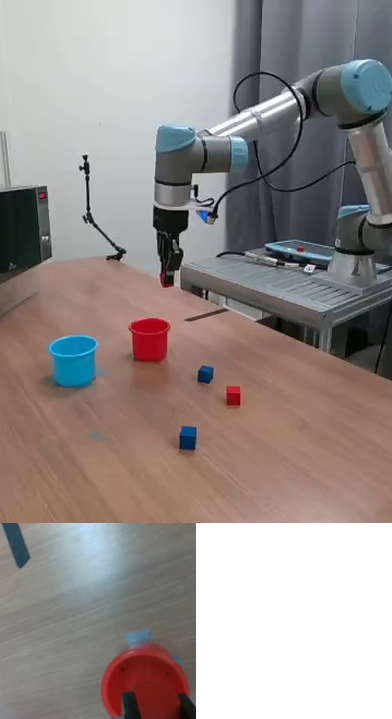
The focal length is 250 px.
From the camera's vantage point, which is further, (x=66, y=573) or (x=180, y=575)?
(x=66, y=573)

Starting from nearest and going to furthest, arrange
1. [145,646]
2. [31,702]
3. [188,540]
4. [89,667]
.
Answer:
[145,646] → [188,540] → [89,667] → [31,702]

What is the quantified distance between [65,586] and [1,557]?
101mm

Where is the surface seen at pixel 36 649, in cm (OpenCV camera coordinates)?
(-9.0, 4.2, 37.3)

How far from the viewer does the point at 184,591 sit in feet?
1.046

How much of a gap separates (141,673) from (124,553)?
0.163 meters

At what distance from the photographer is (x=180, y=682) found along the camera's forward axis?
26.2 cm

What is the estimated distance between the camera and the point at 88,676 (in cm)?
36.3

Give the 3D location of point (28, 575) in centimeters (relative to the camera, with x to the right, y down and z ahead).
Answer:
(-9.8, -6.5, 35.8)

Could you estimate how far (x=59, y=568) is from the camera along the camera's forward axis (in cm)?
34.7

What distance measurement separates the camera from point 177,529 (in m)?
0.310

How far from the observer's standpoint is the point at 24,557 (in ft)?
1.166

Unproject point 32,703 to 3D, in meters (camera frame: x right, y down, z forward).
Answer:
(-0.100, 0.126, 0.388)

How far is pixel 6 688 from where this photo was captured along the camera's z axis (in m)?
0.394

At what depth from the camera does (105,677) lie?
27.7 cm

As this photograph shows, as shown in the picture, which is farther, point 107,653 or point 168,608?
point 107,653

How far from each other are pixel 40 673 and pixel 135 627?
0.159 meters

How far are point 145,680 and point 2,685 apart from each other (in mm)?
219

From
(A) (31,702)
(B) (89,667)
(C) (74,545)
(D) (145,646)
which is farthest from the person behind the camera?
(A) (31,702)

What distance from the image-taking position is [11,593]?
36.7 cm

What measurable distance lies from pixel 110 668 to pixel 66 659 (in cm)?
10.9

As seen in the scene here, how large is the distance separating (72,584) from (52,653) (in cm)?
10.5

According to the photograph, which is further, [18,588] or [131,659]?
[18,588]
